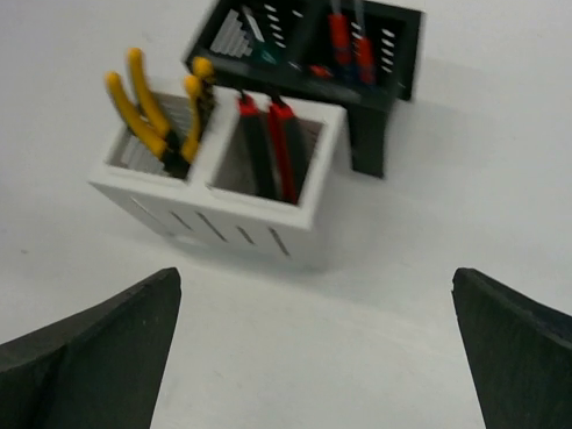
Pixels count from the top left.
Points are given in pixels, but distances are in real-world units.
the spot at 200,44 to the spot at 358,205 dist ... 21.3 centimetres.
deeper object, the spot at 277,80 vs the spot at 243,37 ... The spot at 243,37.
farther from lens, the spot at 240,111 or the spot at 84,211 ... The spot at 84,211.
